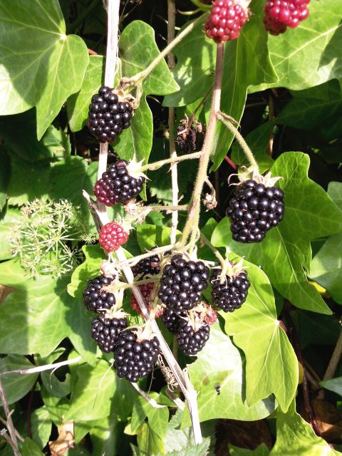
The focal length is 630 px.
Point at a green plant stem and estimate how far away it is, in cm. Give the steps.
Pixel: (204, 155)
Endpoints: (189, 251), (223, 43)
Size in the image = sqrt((223 - 189)**2 + (251 - 43)**2) = 211 px
True size ~ 6.7 cm
Depth = focal length * true size / size in the image = 630 * 6.7 / 211 = 20.0 cm
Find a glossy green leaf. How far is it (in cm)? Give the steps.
Pixel: (263, 343)
Endpoints: (246, 262), (282, 409)
Size in the image = sqrt((282 - 246)**2 + (409 - 262)**2) = 151 px
True size ~ 5.8 cm
Depth = focal length * true size / size in the image = 630 * 5.8 / 151 = 24.2 cm
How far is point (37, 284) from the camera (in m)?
0.27
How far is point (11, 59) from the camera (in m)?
0.23
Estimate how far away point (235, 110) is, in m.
0.21
